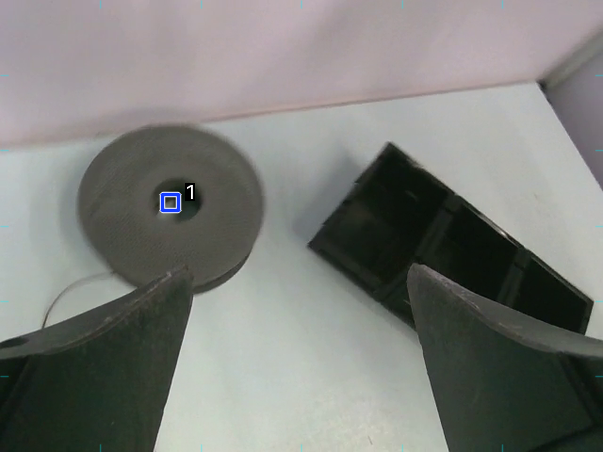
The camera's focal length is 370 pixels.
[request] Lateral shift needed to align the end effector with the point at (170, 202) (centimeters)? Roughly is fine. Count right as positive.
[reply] -16
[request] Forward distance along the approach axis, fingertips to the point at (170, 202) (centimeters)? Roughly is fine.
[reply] 23
